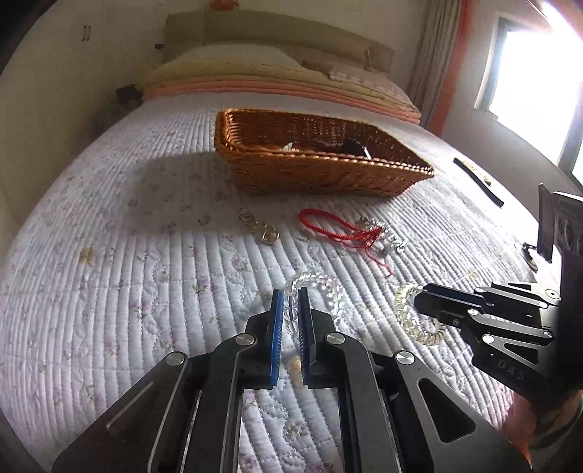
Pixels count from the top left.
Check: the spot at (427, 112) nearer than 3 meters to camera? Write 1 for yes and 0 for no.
1
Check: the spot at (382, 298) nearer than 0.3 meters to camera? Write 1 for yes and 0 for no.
1
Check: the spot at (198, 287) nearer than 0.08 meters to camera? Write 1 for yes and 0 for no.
0
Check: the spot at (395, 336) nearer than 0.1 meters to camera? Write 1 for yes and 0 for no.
0
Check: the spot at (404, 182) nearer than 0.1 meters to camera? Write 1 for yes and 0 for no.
0
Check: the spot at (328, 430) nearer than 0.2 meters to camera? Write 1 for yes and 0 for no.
1
